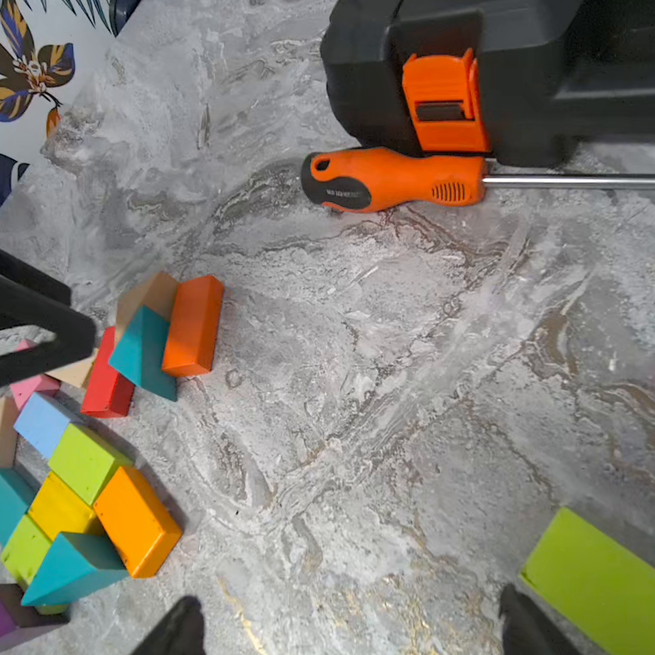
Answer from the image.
Operator: Planning a pinch grasp on the dark orange block at column 197, row 303: how wide is it?
Robot: around 3.3 centimetres
Operator: Before I go further, how long is the dark orange block at column 197, row 303?
Robot: around 6.4 centimetres
Operator: The dark orange block at column 197, row 303 — depth?
Robot: around 28.7 centimetres
Operator: What's the camera's distance to the orange-yellow block at column 145, row 533?
Robot: around 23.8 centimetres
